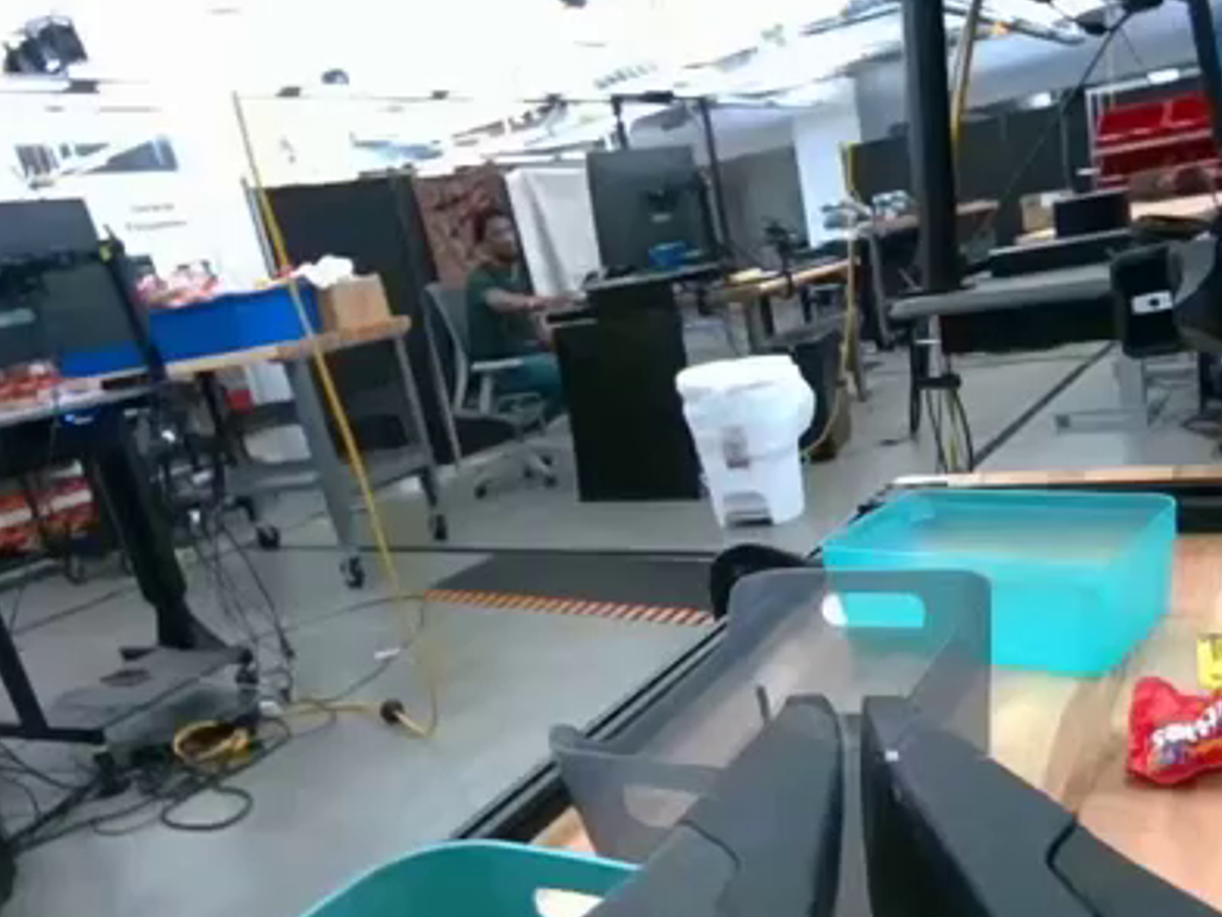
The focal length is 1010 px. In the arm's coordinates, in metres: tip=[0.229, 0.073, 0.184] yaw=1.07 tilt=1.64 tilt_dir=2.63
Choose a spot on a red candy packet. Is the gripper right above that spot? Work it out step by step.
Red candy packet: pixel (1195, 734)
Spot straight below the gripper: below the image
Gap right in the image ≈ 0.153 m
Gap up in the image ≈ 0.296 m
Image right, in the arm's axes = (cos(yaw), sin(yaw)) = (cos(1.07), sin(1.07)) = (0.480, 0.877)
Image up, in the arm's axes = (-sin(yaw), cos(yaw)) = (-0.877, 0.480)
Move = gap right × image right + gap up × image up = 0.153 × (0.480, 0.877) + 0.296 × (-0.877, 0.480) = (-0.186, 0.276) m
New position = tip + move = (0.229, 0.073) + (-0.186, 0.276) = (0.043, 0.349) m
Length of the move = √((-0.186)² + 0.276²) = 0.333 m
Lined up (within 0.02 m)? 0.333 ≥ 0.02, so no
